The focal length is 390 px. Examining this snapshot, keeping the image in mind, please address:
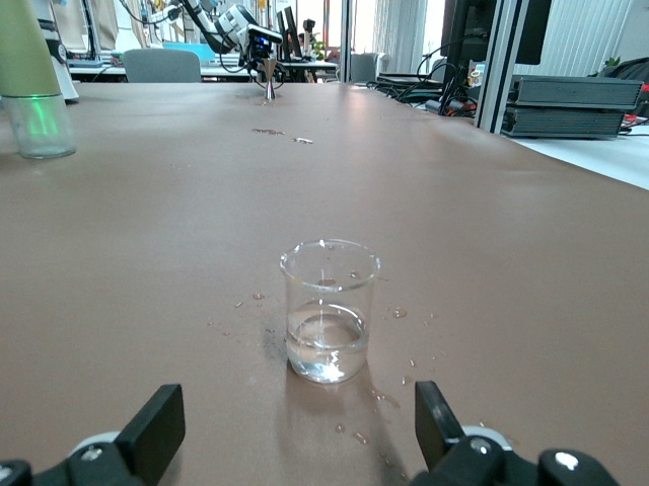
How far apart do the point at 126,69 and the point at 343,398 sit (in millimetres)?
2746

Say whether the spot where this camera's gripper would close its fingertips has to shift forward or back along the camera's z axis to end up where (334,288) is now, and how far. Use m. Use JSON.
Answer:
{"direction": "forward", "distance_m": 0.039}

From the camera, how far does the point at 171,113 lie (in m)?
0.93

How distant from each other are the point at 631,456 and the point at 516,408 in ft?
0.16

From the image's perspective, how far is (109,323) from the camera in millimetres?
244

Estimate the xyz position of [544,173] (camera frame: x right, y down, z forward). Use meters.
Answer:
(0.313, -0.102, 0.561)

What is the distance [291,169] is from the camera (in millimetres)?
548

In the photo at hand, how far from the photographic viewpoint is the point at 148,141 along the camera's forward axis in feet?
2.23

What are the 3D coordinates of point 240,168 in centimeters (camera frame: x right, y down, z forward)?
(-11.9, -10.6, 54.5)

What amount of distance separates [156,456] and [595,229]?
1.428 feet

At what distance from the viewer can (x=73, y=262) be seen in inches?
12.09

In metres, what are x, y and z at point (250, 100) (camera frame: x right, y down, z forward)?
(-0.227, -0.432, 1.172)

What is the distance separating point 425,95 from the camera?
4.417 ft

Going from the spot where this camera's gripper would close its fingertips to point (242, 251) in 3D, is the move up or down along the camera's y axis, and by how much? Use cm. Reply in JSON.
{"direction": "up", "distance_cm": 5.4}

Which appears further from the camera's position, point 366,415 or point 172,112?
point 172,112

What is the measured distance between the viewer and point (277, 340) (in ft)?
0.78

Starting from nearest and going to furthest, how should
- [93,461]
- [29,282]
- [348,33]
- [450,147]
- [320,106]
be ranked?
[93,461] < [29,282] < [450,147] < [320,106] < [348,33]

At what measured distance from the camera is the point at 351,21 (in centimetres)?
168.7

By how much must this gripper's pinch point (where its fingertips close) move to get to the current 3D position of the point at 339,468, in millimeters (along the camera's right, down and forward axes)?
(16, 36, 3)

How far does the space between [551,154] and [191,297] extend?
2.324 feet

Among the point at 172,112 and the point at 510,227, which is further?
the point at 172,112

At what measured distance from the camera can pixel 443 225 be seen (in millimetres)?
393

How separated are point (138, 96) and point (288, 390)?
1263 millimetres

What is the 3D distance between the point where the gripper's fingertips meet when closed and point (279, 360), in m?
0.06

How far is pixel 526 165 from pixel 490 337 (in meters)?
0.44

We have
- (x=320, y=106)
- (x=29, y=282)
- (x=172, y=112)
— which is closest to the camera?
(x=29, y=282)

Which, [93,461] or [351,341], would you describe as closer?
[93,461]
